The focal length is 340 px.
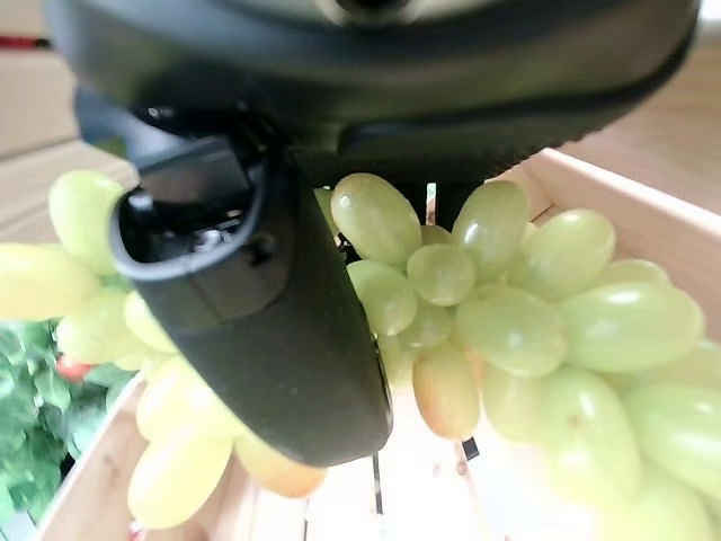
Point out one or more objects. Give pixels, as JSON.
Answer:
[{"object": "green grapes", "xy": [513, 328]}]

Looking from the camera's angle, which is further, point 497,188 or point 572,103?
point 497,188

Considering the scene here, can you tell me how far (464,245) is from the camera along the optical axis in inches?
3.70

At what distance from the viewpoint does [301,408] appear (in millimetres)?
75

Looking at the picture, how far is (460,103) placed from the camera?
50 millimetres

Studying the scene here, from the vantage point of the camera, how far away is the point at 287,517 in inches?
10.15

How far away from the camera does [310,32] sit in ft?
0.132

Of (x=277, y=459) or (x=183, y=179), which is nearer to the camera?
(x=183, y=179)

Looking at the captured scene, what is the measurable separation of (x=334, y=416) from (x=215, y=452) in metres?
0.049

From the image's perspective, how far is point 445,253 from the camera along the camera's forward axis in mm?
91

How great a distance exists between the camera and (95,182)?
0.094 metres

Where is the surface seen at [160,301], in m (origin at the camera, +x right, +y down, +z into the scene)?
(-0.031, 0.003, 0.053)

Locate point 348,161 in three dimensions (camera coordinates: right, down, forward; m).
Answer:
(-0.003, -0.028, 0.080)

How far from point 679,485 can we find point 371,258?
0.096m

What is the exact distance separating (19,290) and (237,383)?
0.072 meters

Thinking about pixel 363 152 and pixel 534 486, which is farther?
pixel 534 486

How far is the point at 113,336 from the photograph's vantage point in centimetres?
9.9

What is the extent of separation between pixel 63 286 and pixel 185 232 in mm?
66
